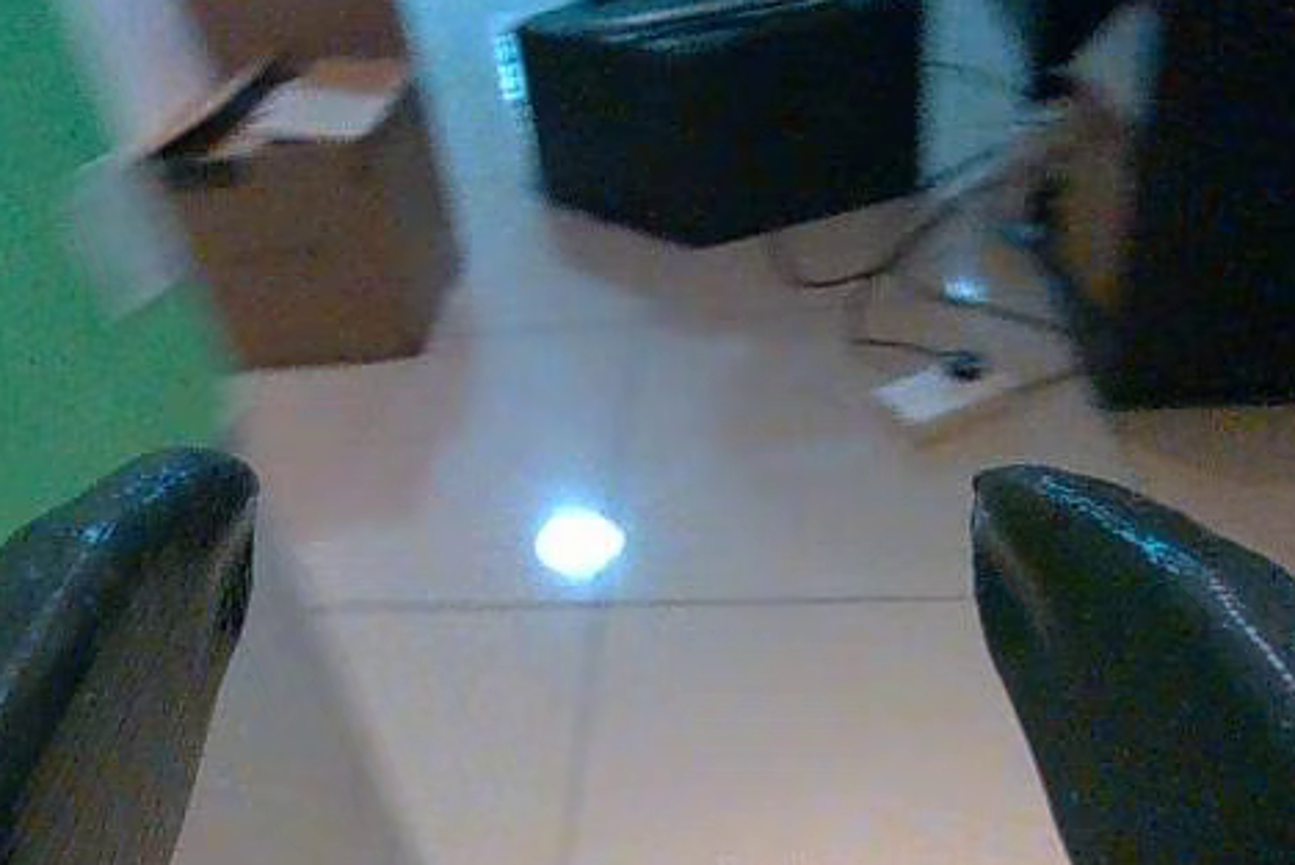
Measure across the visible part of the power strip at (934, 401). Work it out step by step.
True size ≈ 13.2 cm
Edge pixels: (892, 419), (1007, 371)
Size in the image = √((1007 − 892)² + (419 − 371)²) = 125 px
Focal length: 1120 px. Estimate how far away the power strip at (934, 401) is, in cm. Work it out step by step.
Distance = focal length × true size ÷ size in the image = 1120 × 13.2 ÷ 125 = 118.3 cm
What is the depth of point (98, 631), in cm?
7.1
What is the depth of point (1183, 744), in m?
0.07
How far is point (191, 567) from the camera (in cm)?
8.6
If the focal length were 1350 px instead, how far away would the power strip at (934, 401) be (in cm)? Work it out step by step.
Distance = focal length × true size ÷ size in the image = 1350 × 13.2 ÷ 125 = 142.6 cm
